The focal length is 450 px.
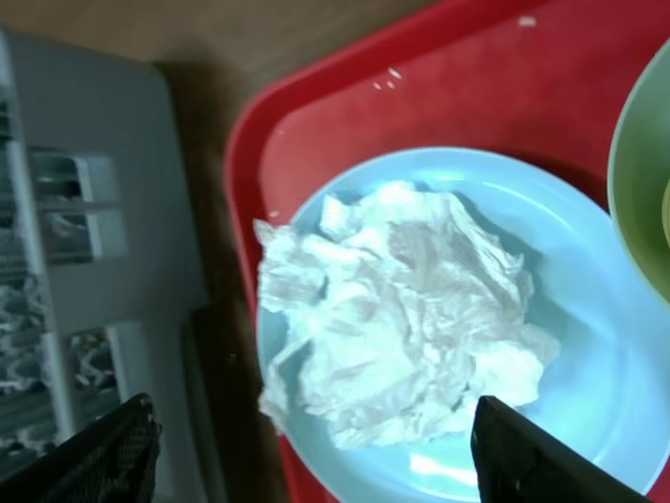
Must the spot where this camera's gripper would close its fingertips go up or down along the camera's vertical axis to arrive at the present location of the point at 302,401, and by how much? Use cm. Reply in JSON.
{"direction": "down", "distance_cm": 4.7}

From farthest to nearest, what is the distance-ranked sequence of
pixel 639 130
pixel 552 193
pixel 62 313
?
pixel 62 313 > pixel 552 193 > pixel 639 130

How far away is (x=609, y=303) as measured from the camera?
0.19m

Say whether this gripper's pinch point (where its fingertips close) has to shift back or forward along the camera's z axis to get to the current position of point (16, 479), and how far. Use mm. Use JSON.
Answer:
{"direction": "back", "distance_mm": 37}

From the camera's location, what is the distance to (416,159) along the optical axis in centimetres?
20.4

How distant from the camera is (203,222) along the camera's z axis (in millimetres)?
294

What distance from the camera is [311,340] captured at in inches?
9.46

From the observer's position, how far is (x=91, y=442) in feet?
0.22

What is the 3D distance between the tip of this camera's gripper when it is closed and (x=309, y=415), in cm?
16.5

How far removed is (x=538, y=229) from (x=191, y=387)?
21.2cm

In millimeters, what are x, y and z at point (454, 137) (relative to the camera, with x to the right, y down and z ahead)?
(56, -53, 215)

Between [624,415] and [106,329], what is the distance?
9.57 inches

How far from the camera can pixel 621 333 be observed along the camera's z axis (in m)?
0.18

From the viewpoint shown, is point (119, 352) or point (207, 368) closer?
point (119, 352)

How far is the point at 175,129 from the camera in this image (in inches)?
11.50

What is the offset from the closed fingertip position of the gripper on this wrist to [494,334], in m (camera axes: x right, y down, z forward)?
(0.067, -0.002, 0.085)

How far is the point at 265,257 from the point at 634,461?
18.1cm

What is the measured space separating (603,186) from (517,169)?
3.8cm

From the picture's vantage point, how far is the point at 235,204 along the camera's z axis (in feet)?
0.84

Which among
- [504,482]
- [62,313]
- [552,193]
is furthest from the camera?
[62,313]

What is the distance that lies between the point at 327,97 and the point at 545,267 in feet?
0.45

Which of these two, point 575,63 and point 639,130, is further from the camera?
point 575,63

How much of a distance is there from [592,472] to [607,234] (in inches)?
5.30

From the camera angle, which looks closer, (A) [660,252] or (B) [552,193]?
(A) [660,252]

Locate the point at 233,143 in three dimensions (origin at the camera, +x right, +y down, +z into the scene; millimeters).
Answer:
(-58, -62, 255)

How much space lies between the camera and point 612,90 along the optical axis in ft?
0.61

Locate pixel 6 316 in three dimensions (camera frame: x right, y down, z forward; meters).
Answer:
(-0.280, 0.055, 0.371)
